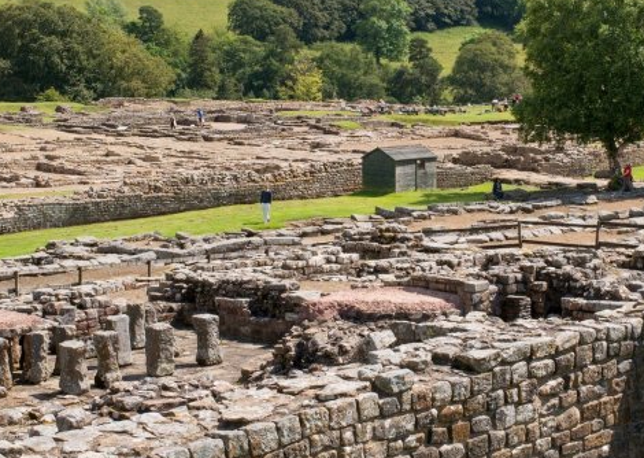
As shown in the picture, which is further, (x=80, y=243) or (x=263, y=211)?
(x=263, y=211)

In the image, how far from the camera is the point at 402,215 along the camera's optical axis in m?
37.5

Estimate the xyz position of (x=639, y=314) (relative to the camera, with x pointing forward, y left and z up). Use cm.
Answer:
(1363, -345, -93)

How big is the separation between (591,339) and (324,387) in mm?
3302

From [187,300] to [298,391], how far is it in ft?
39.2

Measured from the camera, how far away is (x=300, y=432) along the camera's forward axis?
10.1 m

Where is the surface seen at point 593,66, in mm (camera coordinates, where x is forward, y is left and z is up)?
(46227, -10080, 6014)

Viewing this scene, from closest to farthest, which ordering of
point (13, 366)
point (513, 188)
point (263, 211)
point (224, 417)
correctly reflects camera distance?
point (224, 417) → point (13, 366) → point (263, 211) → point (513, 188)

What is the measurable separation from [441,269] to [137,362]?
18.2ft

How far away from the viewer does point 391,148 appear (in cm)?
5065

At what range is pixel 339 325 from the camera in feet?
59.9

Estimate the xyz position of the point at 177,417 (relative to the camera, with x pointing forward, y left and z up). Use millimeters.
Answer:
(10073, 1130, -1476)

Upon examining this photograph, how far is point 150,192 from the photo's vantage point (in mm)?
45411

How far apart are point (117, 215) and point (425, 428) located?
111ft

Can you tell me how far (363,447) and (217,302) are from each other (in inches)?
435

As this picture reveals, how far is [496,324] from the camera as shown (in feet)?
45.6

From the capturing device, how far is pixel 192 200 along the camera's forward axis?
1820 inches

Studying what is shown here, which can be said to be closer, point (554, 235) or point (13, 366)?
point (13, 366)

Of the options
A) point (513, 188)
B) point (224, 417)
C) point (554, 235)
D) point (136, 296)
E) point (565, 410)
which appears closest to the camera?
point (224, 417)

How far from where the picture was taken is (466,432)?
37.6ft

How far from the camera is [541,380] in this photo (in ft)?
40.2

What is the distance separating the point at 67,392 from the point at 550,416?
7601 mm

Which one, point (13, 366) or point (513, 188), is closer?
point (13, 366)
